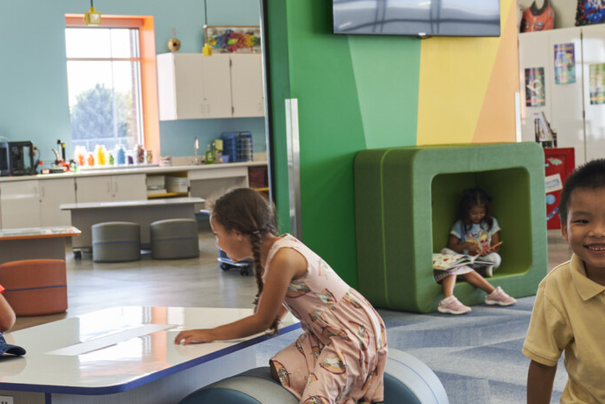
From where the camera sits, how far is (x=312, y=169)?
6.55 m

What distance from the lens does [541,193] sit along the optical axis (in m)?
6.83

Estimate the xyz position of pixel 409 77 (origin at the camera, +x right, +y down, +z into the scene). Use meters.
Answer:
(0.70, -0.82, 7.03)

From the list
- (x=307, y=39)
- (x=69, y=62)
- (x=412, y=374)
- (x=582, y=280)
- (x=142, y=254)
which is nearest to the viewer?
(x=582, y=280)

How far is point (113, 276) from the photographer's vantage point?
8.70m

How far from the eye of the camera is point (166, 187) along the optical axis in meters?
11.9

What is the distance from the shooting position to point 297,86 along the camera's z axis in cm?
651

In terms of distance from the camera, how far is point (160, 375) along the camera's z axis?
8.78ft

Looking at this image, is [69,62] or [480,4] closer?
[480,4]

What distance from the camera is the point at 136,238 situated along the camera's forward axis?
9825 mm

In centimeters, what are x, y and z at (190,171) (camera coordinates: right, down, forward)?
(-127, -34, 1217)

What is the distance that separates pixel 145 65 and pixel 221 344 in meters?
10.3

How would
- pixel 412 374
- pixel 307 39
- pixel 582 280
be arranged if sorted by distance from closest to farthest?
1. pixel 582 280
2. pixel 412 374
3. pixel 307 39

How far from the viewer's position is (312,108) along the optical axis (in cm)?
658

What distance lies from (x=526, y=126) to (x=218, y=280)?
4799mm

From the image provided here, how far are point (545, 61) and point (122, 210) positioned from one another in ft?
15.8

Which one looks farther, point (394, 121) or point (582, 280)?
point (394, 121)

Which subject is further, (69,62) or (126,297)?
(69,62)

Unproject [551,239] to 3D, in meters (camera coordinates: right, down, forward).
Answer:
(2.36, 0.35, 10.14)

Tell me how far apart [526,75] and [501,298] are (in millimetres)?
5821

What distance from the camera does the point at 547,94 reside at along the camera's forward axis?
38.0 feet

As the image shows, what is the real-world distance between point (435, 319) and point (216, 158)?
688cm

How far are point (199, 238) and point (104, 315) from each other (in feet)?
24.5
